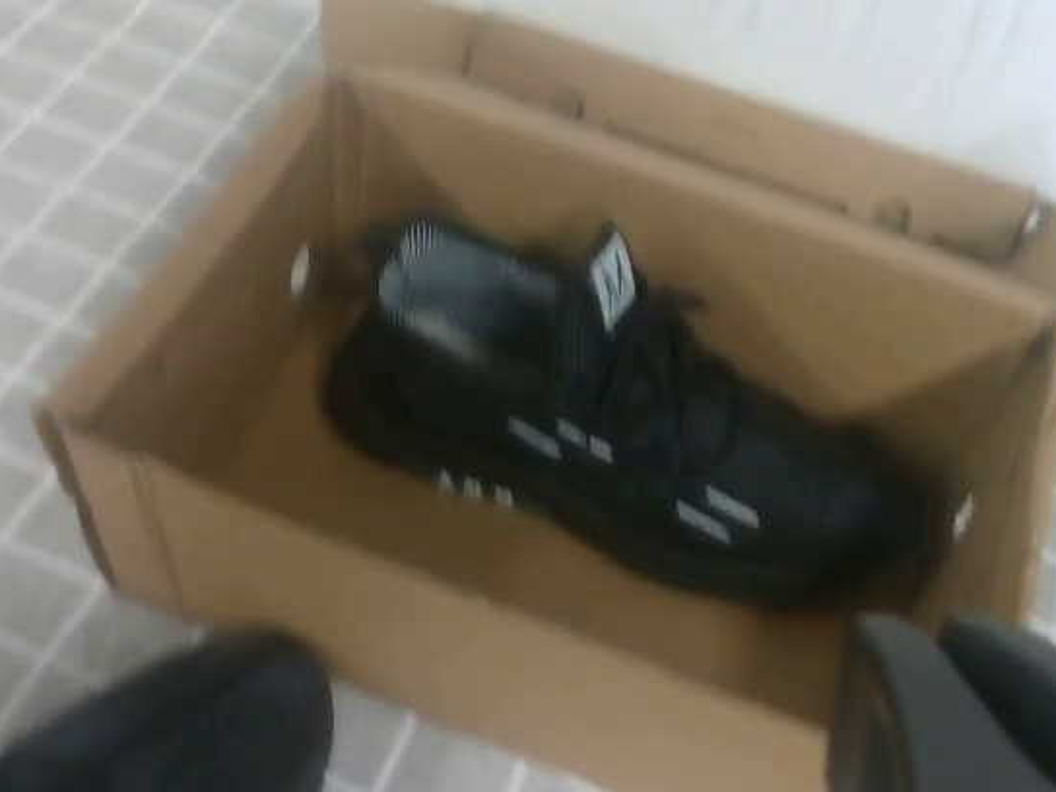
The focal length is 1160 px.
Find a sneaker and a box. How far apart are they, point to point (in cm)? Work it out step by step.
Sneaker: at (521, 379), depth ~ 48.1 cm
Box: at (827, 243), depth ~ 46.5 cm
Difference across the image ~ 13.2 cm
Depth difference = 48.1 - 46.5 = 1.6 cm
Distance = sqrt(difference across the image**2 + depth difference**2) = sqrt(13.2**2 + 1.6**2) = 13.3 cm
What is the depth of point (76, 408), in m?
0.395
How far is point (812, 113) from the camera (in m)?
0.583
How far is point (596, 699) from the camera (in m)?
0.392
